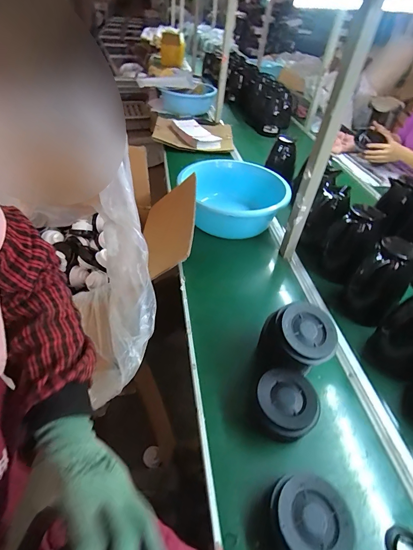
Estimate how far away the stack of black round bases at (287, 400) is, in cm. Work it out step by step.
Endpoints: (287, 369), (287, 441)
True span ≈ 14.1 cm
Apparent span = 441 - 369 = 72 px
Focal length ≈ 310 px
Distance = focal length × true span / apparent span = 310 × 14.1 / 72 = 60.7 cm
